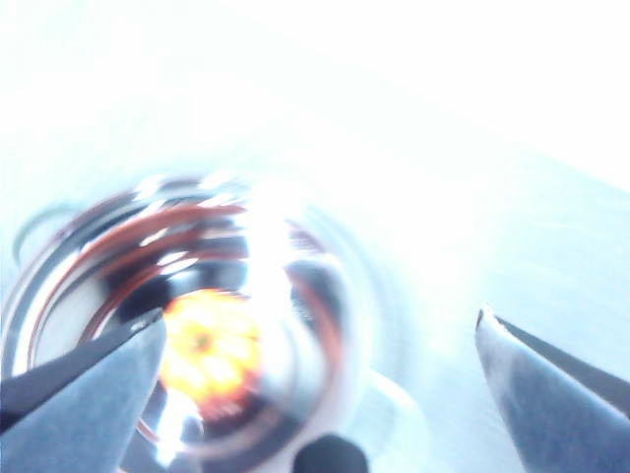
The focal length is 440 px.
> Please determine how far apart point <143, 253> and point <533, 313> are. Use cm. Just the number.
37.8
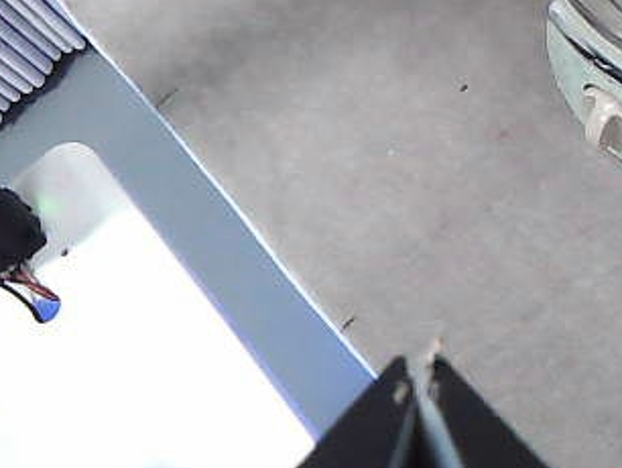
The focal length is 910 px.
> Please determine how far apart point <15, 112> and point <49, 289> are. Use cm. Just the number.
125.5
